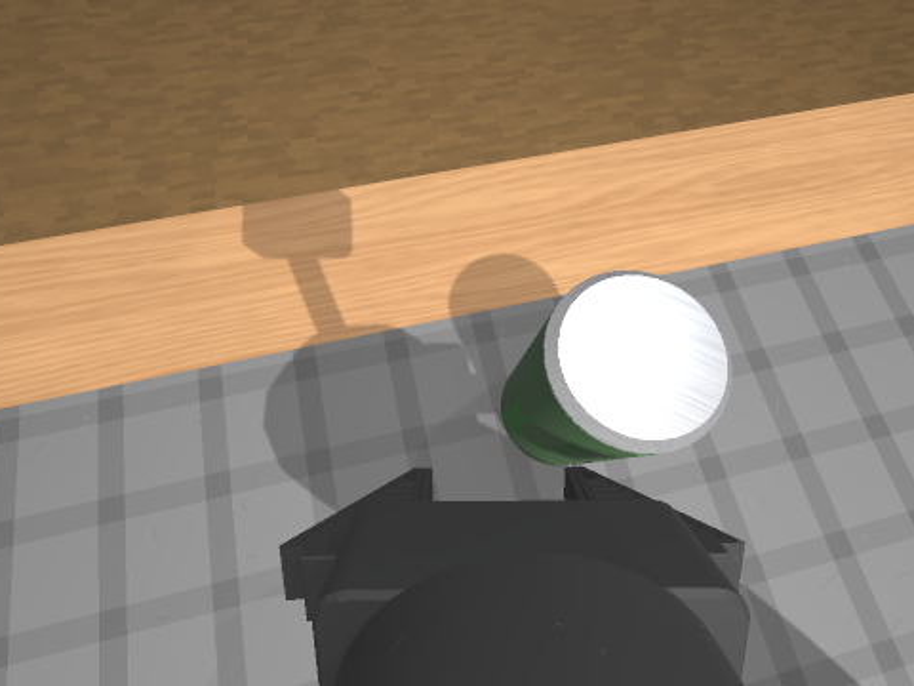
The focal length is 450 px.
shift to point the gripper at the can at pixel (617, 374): 39 mm to the right; 40 mm up
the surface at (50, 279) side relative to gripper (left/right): left
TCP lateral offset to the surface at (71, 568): 215 mm to the left
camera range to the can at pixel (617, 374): 149 mm
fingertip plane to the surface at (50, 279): 134 mm
